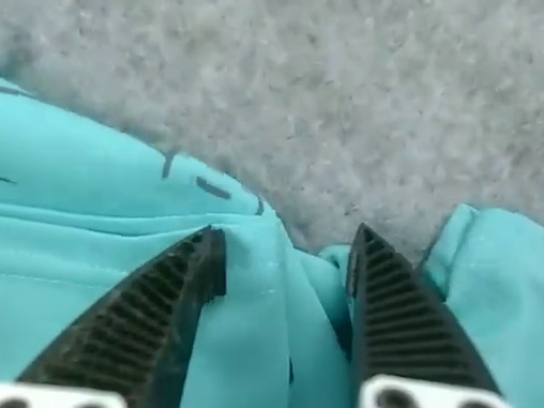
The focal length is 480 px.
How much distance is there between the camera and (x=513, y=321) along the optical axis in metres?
0.130

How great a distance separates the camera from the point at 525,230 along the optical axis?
13.0 centimetres

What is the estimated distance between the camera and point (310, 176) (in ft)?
0.434

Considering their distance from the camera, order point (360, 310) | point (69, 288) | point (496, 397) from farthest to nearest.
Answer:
point (69, 288), point (360, 310), point (496, 397)

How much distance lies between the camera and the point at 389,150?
0.132 meters

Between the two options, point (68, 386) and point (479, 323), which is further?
point (479, 323)

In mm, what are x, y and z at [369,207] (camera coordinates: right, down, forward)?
(27, 1, 135)

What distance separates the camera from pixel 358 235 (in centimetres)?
13.2

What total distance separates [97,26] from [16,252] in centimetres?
6.2

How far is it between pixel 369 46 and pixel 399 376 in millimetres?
82

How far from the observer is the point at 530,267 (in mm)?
130

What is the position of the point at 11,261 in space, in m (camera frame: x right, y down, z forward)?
(-0.068, 0.015, 0.126)

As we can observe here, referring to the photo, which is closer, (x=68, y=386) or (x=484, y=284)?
(x=68, y=386)

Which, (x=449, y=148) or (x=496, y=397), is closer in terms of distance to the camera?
(x=496, y=397)

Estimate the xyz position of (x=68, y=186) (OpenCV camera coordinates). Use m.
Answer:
(-0.051, -0.004, 0.120)

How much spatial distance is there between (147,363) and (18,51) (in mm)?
87

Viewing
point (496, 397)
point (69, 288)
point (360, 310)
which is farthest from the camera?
point (69, 288)

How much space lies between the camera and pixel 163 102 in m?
0.126

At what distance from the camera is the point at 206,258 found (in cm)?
11.8

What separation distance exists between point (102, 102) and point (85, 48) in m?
0.014

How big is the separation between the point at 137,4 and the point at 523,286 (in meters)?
0.123

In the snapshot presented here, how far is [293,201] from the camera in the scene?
0.438 ft
